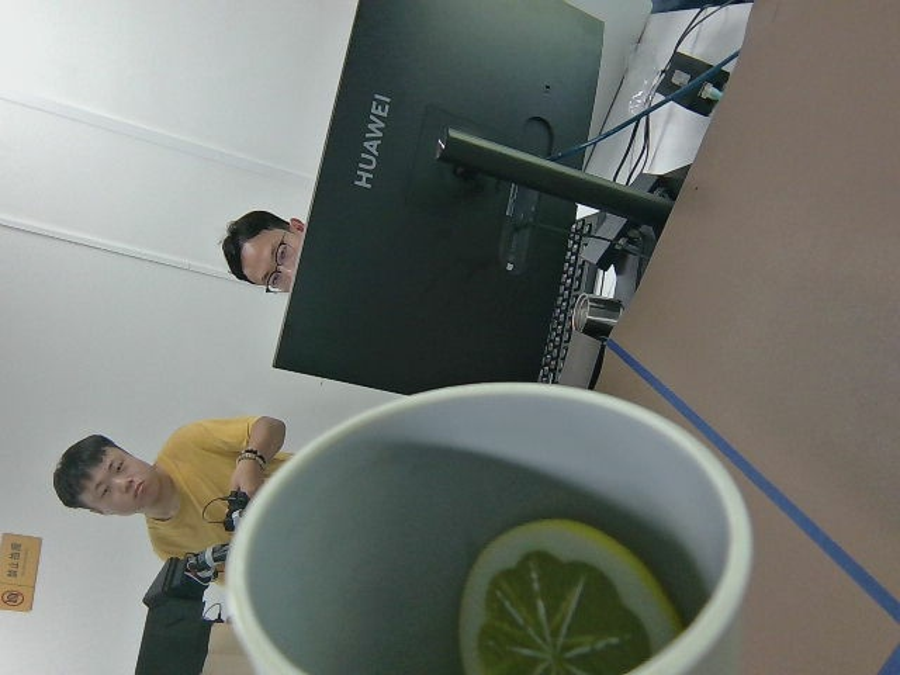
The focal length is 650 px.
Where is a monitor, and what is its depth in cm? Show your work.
Pixel: (436, 211)
Edge pixels: (320, 161), (572, 220)
Apparent size = sqrt((572 - 320)**2 + (220 - 161)**2) = 259 px
Actual size ~ 32.0 cm
Depth = focal length * actual size / apparent size = 650 * 32.0 / 259 = 80.3 cm
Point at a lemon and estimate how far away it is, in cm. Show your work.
Pixel: (570, 605)
Edge pixels: (461, 596), (668, 596)
Apparent size = 668 - 461 = 207 px
Actual size ~ 4.5 cm
Depth = focal length * actual size / apparent size = 650 * 4.5 / 207 = 14.1 cm
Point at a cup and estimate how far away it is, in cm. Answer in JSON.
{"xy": [353, 563], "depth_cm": 14.4}
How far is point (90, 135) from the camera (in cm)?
220.2
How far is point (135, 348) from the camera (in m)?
2.43
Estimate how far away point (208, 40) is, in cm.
221.3
